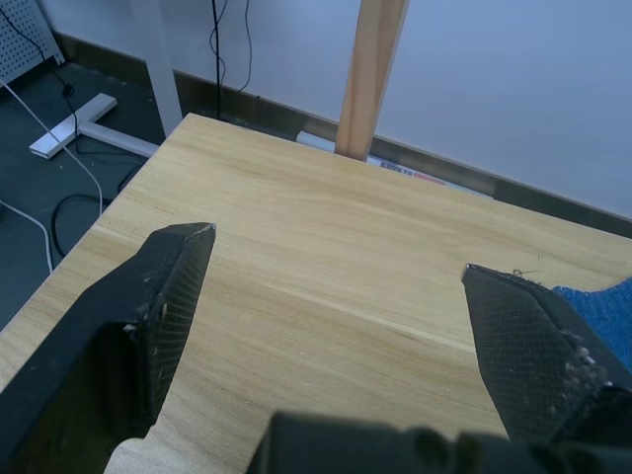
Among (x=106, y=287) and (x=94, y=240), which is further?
(x=94, y=240)

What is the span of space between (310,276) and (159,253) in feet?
0.456

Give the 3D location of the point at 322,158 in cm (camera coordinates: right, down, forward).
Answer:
(0.5, -5.2, 26.7)

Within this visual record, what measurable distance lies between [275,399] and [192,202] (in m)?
0.134

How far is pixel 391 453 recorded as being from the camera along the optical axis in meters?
0.048

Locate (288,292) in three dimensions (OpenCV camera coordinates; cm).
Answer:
(-1.3, 3.0, 20.5)

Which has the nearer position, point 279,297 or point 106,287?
point 106,287

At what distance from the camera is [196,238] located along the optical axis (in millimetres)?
85

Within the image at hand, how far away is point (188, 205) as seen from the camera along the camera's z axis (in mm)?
246

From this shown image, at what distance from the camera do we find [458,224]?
224 mm

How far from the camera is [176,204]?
0.809ft

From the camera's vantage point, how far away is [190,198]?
0.820ft

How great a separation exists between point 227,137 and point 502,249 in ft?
0.644

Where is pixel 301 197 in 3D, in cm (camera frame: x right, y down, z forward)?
(-0.8, -2.4, 24.8)

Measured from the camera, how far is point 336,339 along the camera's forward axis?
0.612ft

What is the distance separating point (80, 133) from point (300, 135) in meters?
0.777

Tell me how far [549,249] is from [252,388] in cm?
16.9

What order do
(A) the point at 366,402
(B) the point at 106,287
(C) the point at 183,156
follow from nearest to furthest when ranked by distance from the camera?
(B) the point at 106,287 → (A) the point at 366,402 → (C) the point at 183,156

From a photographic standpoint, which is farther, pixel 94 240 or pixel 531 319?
pixel 94 240

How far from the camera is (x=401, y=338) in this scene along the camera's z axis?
0.605 ft

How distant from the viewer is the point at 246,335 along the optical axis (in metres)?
0.191

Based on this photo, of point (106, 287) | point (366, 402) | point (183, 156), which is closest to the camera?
point (106, 287)
